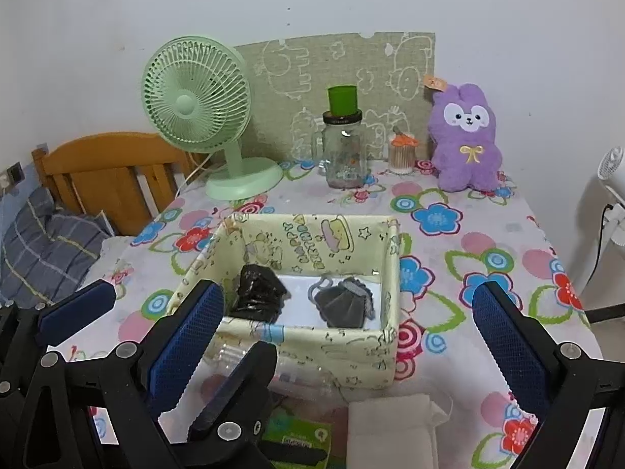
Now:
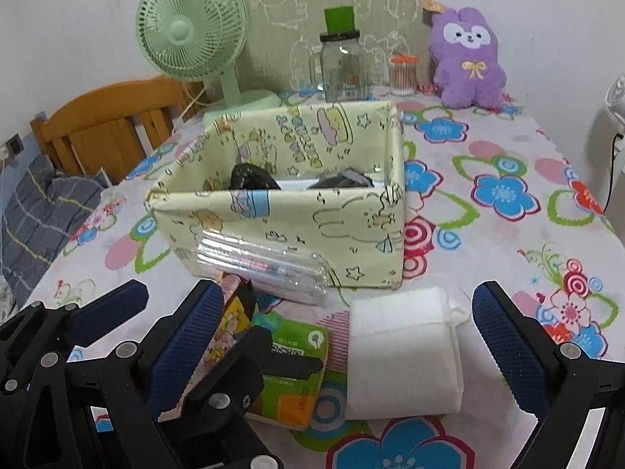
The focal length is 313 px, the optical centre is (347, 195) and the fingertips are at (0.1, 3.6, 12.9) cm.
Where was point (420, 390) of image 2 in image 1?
out of view
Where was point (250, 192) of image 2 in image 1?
[267, 326]
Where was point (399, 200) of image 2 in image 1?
[394, 337]
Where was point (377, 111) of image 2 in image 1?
[378, 225]
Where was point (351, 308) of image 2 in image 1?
[349, 407]
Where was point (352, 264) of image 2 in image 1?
[352, 375]
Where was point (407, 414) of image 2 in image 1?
out of view
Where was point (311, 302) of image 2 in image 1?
[316, 401]
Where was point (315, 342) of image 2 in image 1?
[320, 437]
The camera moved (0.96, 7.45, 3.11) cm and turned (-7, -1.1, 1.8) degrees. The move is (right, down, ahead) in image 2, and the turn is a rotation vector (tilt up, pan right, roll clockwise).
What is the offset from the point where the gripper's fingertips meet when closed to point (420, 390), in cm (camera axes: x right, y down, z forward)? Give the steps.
Match in image 1: out of view, so can't triangulate
Estimated depth ≈ 15.5 cm
Right of the camera ≈ 4.3 cm
Down from the camera ≈ 11.4 cm
Offset = (right, down, depth) - fingertips = (4.3, 11.4, 15.5) - (0.1, 3.6, 12.9) = (4.2, 7.8, 2.6) cm
If I closed now, would that point be between the fingertips? no
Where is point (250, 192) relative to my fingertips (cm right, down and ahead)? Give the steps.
Match in image 1: (267, 326)
Lens distortion: too large to triangulate
Estimated depth ≈ 19.3 cm
Right of the camera ≈ -6.2 cm
Down from the camera ≈ -0.2 cm
Offset = (right, down, depth) - fingertips = (-6.2, -0.2, 19.3) - (0.1, 3.6, 12.9) = (-6.3, -3.8, 6.4) cm
If I closed now, would that point be between the fingertips? no
